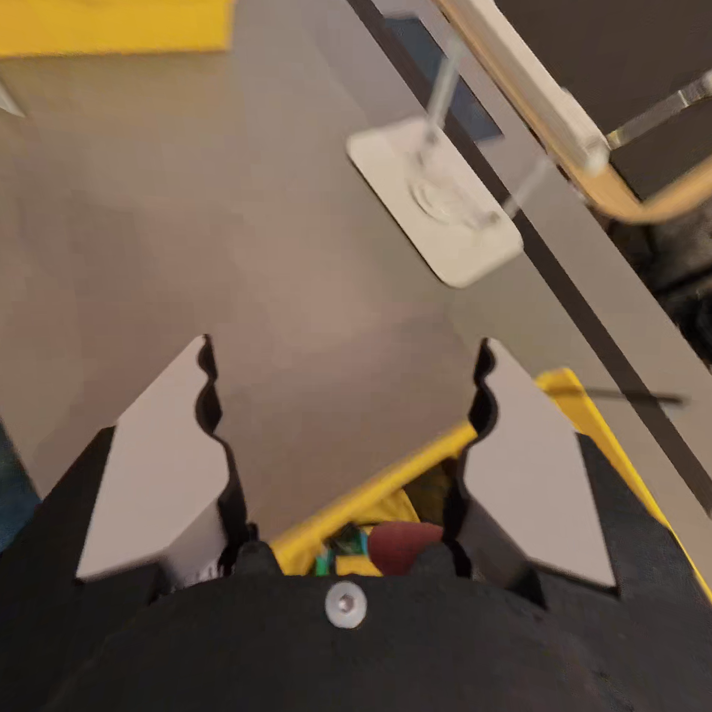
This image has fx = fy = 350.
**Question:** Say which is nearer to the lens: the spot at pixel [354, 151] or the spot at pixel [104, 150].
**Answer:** The spot at pixel [104, 150] is nearer.

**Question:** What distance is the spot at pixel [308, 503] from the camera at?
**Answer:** 28.6 cm from the camera.

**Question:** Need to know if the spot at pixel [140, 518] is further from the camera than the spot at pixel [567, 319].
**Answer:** No

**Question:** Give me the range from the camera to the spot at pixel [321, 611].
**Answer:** That's 4.8 cm.

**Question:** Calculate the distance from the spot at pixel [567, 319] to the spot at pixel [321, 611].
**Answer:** It's about 51.7 cm.

